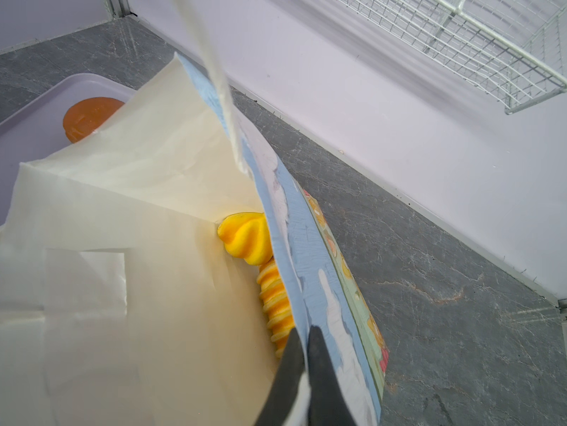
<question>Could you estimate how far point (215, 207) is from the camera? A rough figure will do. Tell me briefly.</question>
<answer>Roughly 11 in.</answer>
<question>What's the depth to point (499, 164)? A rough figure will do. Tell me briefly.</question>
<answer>Depth: 15 in.</answer>
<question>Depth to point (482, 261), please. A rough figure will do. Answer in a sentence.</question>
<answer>Point (482, 261) sits about 18 in away.</answer>
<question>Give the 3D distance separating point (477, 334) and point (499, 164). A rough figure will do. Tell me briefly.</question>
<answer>Roughly 11 in in a straight line.</answer>
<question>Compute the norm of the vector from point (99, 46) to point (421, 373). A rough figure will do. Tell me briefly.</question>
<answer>Estimated: 31 in.</answer>
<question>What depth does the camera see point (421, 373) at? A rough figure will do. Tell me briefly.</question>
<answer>13 in or so.</answer>
